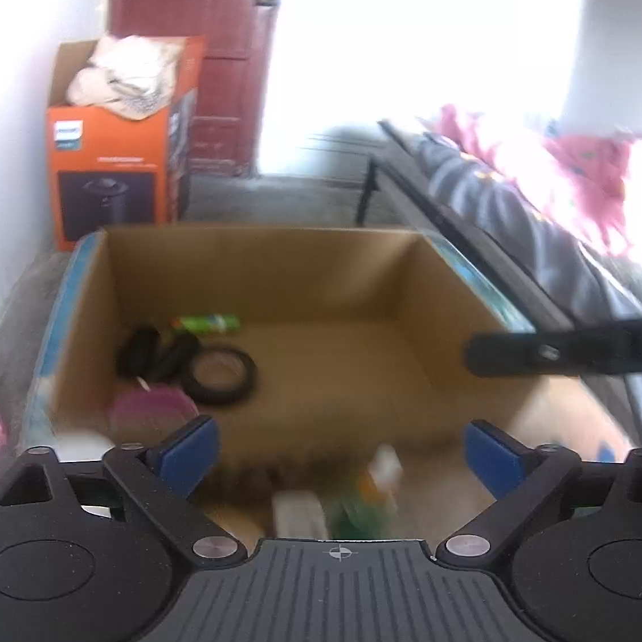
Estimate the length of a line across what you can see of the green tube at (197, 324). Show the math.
Physical size ≈ 6.5 cm
Edge pixels: (172, 326), (240, 323)
Size in pixels = √((240 − 172)² + (326 − 323)²) = 68 px
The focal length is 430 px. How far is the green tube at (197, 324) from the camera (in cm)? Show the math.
Distance = focal length × physical size / size in pixels = 430 × 6.5 / 68 = 41.1 cm
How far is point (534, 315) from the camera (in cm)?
60.6
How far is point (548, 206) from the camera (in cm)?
79.8
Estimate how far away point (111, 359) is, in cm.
30.9
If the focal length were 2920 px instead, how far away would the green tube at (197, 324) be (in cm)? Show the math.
Distance = focal length × physical size / size in pixels = 2920 × 6.5 / 68 = 279.1 cm
